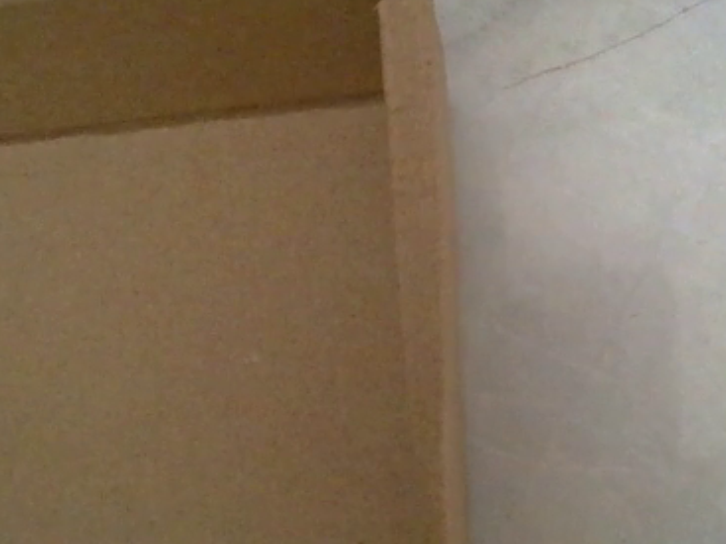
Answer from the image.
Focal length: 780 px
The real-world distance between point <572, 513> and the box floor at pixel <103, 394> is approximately 8.3cm.
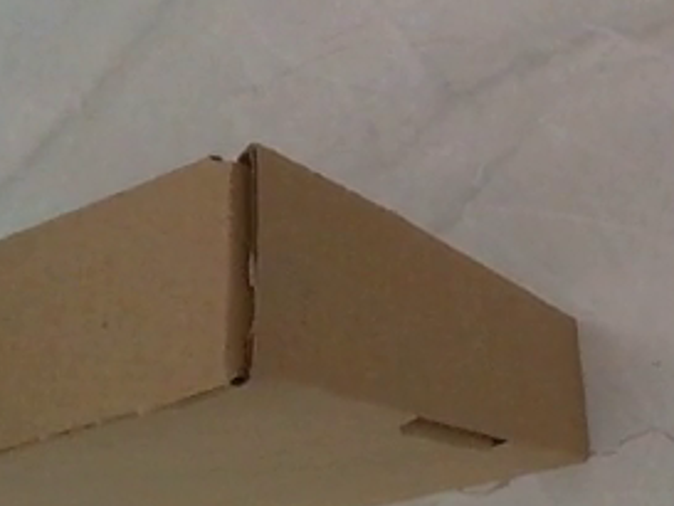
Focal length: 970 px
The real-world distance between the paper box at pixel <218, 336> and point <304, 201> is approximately 3.0cm.
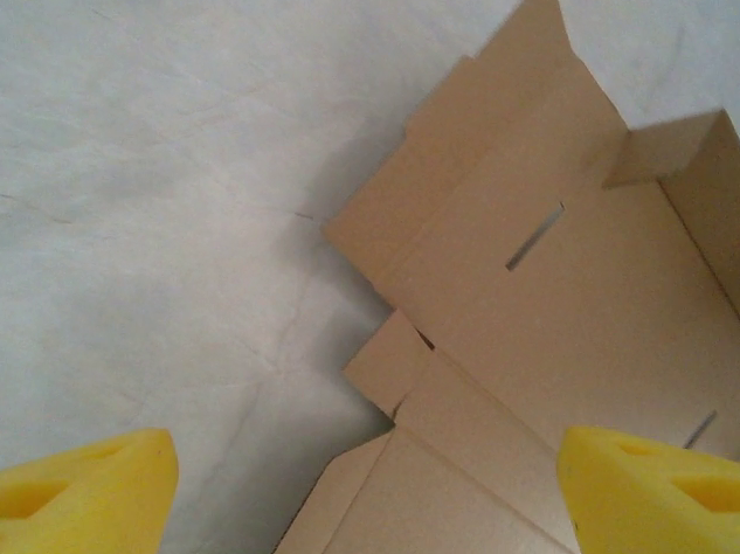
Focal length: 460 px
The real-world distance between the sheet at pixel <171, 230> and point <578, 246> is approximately 18.7cm.
